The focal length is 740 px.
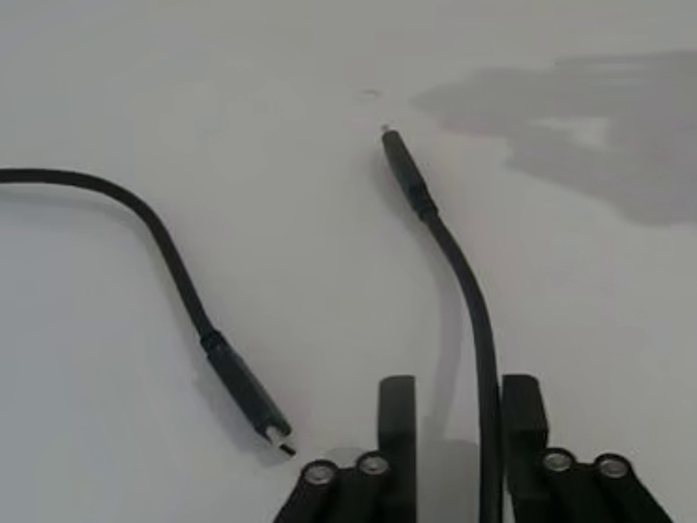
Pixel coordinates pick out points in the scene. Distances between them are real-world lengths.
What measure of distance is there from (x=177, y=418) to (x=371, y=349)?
0.176 ft

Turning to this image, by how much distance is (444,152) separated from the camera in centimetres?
26.1

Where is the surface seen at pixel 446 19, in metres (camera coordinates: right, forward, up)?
(0.044, 0.334, 0.107)

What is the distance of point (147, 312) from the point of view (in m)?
0.225

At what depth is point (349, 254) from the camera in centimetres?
23.0

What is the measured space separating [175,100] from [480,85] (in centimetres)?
12.3

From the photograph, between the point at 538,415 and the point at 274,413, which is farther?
the point at 274,413

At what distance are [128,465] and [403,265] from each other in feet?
0.309

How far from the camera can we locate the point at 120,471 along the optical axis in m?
0.185

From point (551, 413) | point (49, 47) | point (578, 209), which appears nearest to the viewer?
point (551, 413)

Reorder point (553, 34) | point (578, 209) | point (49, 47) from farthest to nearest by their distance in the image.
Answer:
point (49, 47) > point (553, 34) > point (578, 209)

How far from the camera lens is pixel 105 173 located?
28.1cm

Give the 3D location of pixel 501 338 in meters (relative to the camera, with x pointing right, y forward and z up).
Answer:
(0.041, 0.195, -0.021)

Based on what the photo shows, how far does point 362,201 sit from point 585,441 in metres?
0.113

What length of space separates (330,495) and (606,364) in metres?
0.085

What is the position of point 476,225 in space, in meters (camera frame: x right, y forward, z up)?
(0.040, 0.230, 0.011)

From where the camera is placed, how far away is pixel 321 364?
19.9 centimetres

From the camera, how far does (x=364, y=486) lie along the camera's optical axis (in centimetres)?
14.0

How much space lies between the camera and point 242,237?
0.243m

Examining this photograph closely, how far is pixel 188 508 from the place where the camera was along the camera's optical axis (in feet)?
0.570

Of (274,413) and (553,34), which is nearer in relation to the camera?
(274,413)

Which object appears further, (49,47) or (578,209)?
(49,47)

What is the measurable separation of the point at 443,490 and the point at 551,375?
4.2 centimetres
